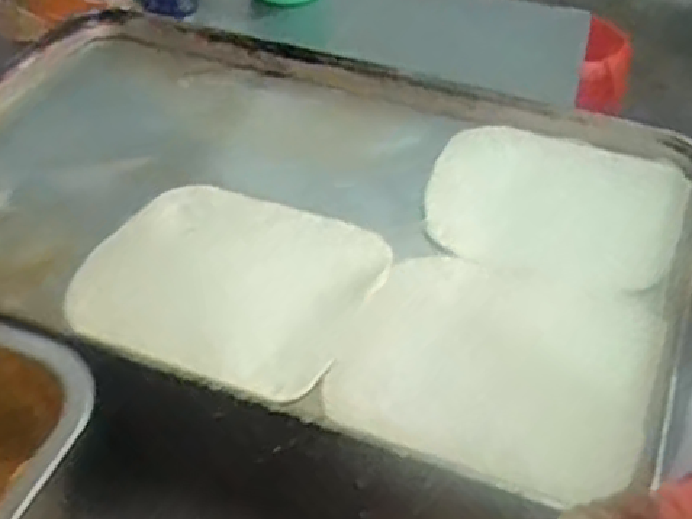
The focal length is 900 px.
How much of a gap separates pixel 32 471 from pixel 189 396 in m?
0.123

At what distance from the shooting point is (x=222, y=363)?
1.898 feet

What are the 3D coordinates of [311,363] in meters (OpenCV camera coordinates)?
(-0.023, 0.067, 0.585)

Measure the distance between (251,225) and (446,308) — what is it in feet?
0.509

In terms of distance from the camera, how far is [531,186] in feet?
2.387

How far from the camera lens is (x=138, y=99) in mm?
876

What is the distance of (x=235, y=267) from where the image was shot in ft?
2.076

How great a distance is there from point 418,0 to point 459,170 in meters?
0.512

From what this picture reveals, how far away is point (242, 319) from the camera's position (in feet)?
1.987

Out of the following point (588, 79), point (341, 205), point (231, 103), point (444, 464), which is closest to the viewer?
point (444, 464)

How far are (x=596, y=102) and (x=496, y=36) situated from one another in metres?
1.079

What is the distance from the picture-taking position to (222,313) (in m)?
0.605

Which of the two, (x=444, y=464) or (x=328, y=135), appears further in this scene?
(x=328, y=135)

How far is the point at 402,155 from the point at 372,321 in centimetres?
20.0

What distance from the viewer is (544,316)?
0.637 meters

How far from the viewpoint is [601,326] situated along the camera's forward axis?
2.073 feet

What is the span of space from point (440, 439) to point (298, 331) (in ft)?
0.409

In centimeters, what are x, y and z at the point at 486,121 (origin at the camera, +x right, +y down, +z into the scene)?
(12.5, -12.3, 80.9)

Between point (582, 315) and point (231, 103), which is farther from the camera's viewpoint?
point (231, 103)

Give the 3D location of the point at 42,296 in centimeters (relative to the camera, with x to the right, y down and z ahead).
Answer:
(-20.1, 2.4, 58.9)

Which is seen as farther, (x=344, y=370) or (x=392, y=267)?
(x=392, y=267)

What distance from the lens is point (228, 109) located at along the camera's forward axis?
2.823ft

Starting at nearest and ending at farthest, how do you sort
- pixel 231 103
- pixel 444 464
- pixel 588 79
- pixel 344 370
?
1. pixel 444 464
2. pixel 344 370
3. pixel 231 103
4. pixel 588 79
